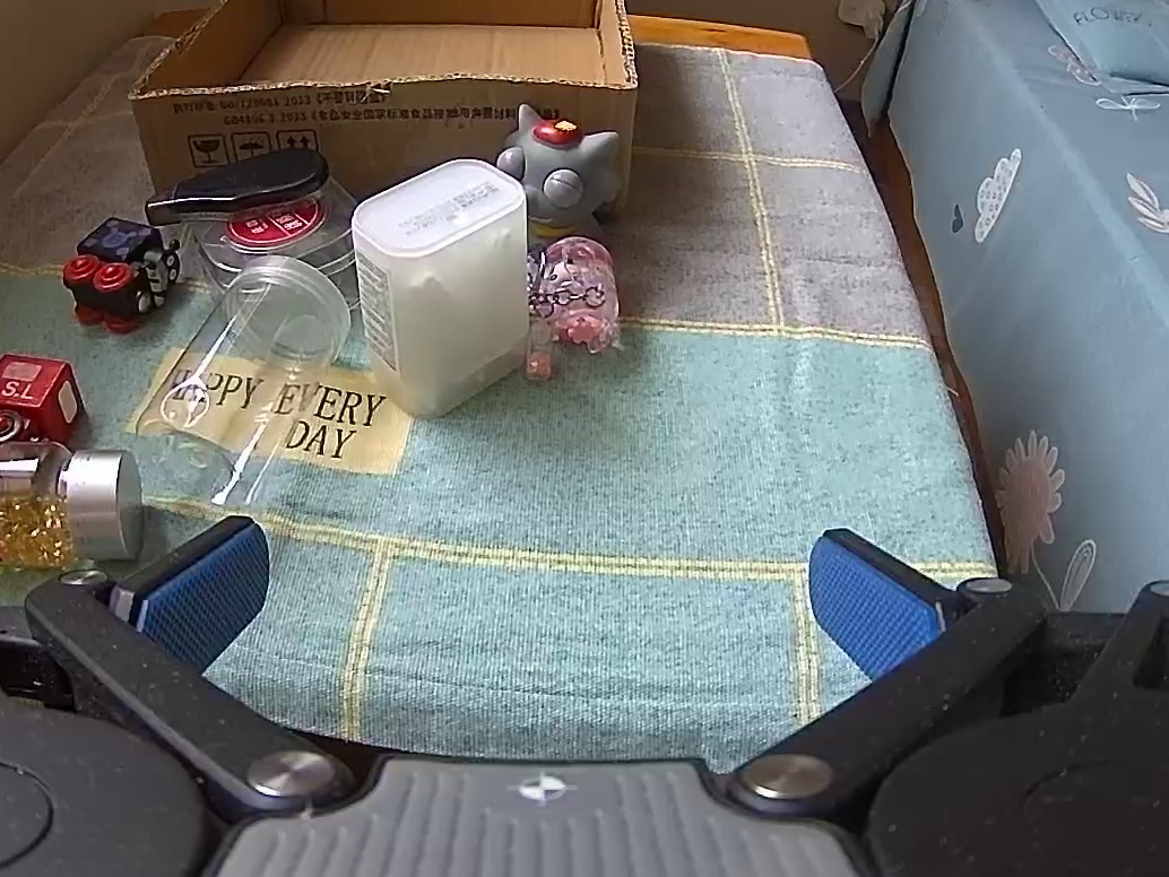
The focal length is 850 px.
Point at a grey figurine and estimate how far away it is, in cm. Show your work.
Location: (566, 164)
Edge pixels: (496, 162), (614, 198)
Apparent size = √((614 - 496)² + (198 - 162)²) = 123 px
Physical size ≈ 5.6 cm
Distance from the camera = focal length × physical size / apparent size = 850 × 5.6 / 123 = 38.7 cm
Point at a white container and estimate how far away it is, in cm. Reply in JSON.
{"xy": [441, 246], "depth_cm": 29.2}
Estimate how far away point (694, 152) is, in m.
0.498
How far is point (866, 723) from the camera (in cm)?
6.2
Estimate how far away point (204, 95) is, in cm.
38.0
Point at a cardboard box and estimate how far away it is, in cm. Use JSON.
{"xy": [372, 32], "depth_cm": 59.0}
